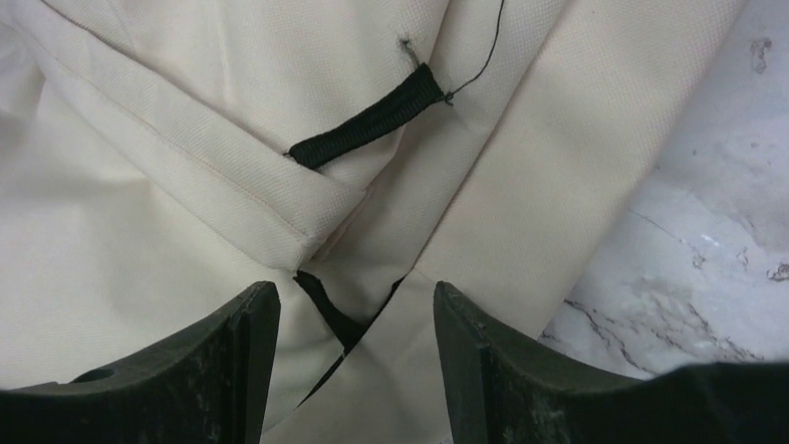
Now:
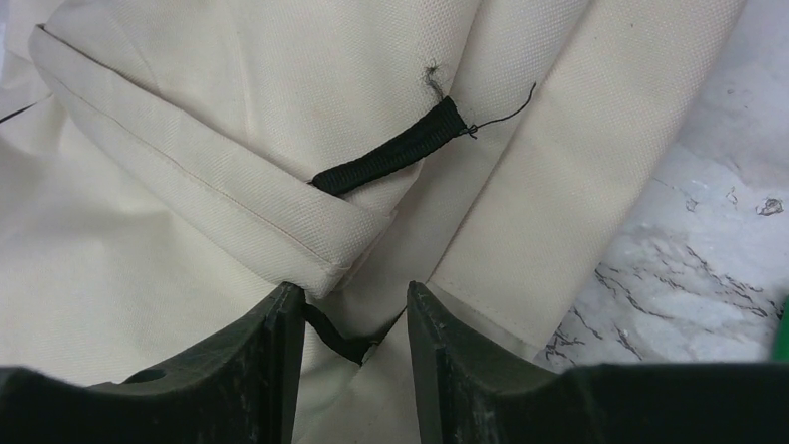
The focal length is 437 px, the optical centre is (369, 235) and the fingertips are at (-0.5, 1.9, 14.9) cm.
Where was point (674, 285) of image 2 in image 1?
[671, 343]
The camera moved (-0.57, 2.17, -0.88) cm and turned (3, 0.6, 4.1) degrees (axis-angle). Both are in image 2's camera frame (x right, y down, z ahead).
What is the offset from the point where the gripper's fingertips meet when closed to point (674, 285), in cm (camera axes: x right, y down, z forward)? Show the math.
Match in image 1: (671, 343)
Lens distortion: small
Corrected for the turn = (671, 343) rotated by (-3, -0.6, -4.1) degrees = (676, 345)
Parallax in y = 345 − 285 = 60 px
Pixels from centre = 345 − 235 = 110 px
Depth = (focal length × move down − pixels from centre × move ahead) / parallax = (437 × 2.17 − 110 × (-0.88)) / 60 = (948.29 − (-96.8)) / 60 = 1045.09 / 60 = 17.4 cm
Right of the camera = (x − centre x) × depth / focal length = (674 − 369) × 17.4 / 437 = 12.1 cm
Down from the camera = (y − centre y) × depth / focal length = (285 − 235) × 17.4 / 437 = 2.0 cm
From the fingertips = (right, down, depth) − fingertips = (12.1, 2.0, 17.4) − (-0.5, 1.9, 14.9) = (12.6, 0.1, 2.5) cm
Between the fingers? no
